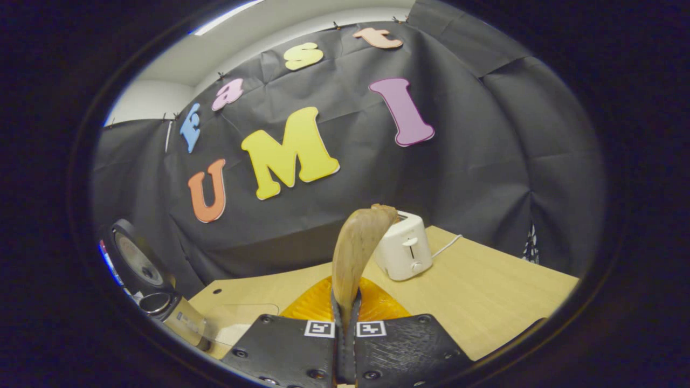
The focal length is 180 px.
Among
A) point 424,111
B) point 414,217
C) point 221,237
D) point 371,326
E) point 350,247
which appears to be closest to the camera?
point 371,326

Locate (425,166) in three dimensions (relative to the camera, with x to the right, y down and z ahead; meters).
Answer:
(0.277, -0.164, 0.533)

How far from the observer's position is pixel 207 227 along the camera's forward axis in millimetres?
720

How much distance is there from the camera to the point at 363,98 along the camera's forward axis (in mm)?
505

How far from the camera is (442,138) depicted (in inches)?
19.40

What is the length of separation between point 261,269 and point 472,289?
79.9cm

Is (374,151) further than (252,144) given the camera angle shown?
No

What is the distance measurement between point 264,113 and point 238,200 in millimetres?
439

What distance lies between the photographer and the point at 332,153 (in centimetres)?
56.6

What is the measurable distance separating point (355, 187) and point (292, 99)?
481 mm

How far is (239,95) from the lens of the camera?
1.969 feet

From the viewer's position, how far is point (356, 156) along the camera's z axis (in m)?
0.55

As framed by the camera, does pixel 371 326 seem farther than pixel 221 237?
No

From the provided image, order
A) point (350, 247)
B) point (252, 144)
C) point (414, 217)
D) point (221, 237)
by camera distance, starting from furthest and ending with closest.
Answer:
point (221, 237) → point (252, 144) → point (414, 217) → point (350, 247)

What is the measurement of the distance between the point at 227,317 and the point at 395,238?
59.6 centimetres

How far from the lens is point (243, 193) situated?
661 millimetres

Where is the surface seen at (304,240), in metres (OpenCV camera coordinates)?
(-0.143, 0.131, 0.649)

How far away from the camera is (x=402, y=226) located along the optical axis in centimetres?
39.1

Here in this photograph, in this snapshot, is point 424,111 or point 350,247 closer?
point 350,247

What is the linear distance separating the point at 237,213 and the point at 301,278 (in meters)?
0.41

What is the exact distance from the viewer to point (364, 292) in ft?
0.35

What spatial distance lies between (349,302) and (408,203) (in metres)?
0.54

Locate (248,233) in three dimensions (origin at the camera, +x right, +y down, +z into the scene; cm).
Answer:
(-40.6, 11.5, 67.7)
